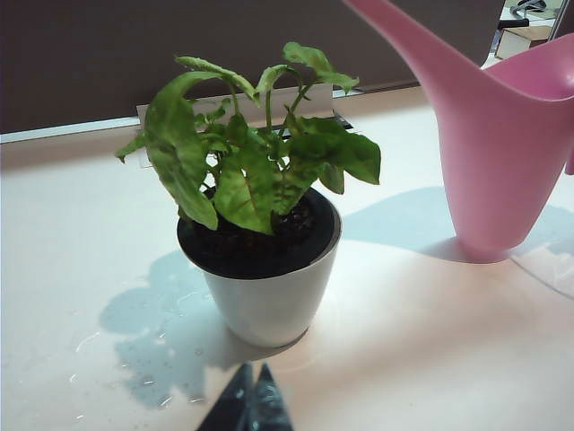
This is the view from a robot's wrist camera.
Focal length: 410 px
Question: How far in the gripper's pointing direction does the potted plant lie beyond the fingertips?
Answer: Estimated 5.2 inches.

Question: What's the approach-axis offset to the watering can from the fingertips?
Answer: 11.6 inches ahead.

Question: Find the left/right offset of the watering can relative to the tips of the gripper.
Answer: For the watering can: 7.6 inches to the right.

